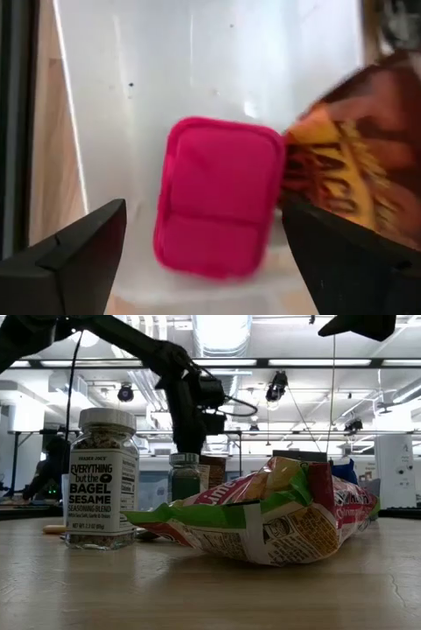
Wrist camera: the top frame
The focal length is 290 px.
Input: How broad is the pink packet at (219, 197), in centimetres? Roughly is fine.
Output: Approx. 5 cm.
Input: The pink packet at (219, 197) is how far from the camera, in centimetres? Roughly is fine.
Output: Approx. 11 cm.
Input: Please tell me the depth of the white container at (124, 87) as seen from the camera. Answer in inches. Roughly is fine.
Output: Approx. 8 in.
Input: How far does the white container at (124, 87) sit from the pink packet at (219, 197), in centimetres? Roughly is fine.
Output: Approx. 12 cm.
